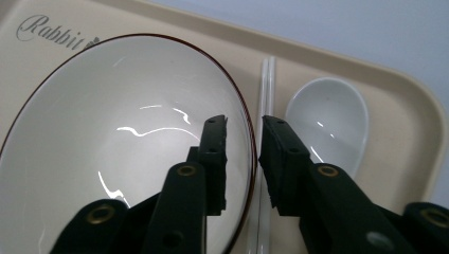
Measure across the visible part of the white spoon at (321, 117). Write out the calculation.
Real span: about 4.4 cm
Opposite edges: (288, 105), (366, 135)
Span in pixels = sqrt((366 - 288)^2 + (135 - 105)^2) = 84 px
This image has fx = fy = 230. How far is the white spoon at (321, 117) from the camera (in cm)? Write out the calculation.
Depth = focal length * real span / span in pixels = 230 * 4.4 / 84 = 12.0 cm
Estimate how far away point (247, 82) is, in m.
0.156
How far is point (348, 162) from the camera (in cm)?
12.5
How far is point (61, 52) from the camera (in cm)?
20.2
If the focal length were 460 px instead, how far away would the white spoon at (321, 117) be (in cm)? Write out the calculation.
Depth = focal length * real span / span in pixels = 460 * 4.4 / 84 = 24.1 cm
